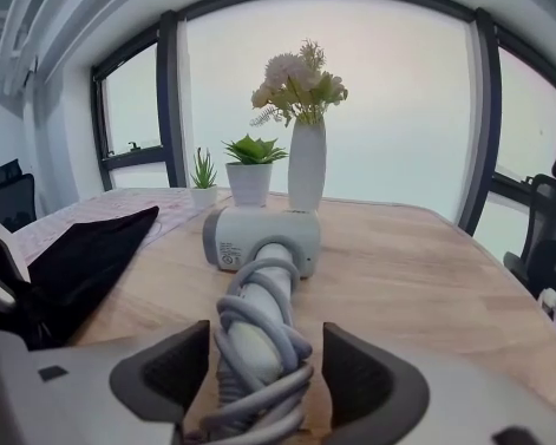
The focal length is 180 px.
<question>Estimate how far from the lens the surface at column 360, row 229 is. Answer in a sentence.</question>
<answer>Looking through the camera, the surface at column 360, row 229 is about 31.5cm away.</answer>
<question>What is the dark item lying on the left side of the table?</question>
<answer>It is a piece of black cloth or something soft that looks like it.</answer>
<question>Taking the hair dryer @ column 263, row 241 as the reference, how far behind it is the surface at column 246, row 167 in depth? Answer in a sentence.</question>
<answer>Taking the hair dryer @ column 263, row 241 as the reference, the surface at column 246, row 167 is farther away by 19.2cm.</answer>
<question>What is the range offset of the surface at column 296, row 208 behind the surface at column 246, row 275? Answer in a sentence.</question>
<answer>Relative to the surface at column 246, row 275, the surface at column 296, row 208 is further back by 27.1cm.</answer>
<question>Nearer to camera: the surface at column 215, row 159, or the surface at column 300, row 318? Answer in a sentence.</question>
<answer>Of the surface at column 215, row 159 and the surface at column 300, row 318, the one in front from the camera's view is the surface at column 300, row 318.</answer>
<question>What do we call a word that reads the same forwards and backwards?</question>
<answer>A palindrome</answer>
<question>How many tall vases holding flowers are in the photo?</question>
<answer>There is one tall vase holding flowers.</answer>
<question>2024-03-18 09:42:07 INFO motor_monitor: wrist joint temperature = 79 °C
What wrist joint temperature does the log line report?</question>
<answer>The log line reports a wrist joint temperature of 79 °C.</answer>
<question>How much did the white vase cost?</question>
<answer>The photo can't tell us that.</answer>
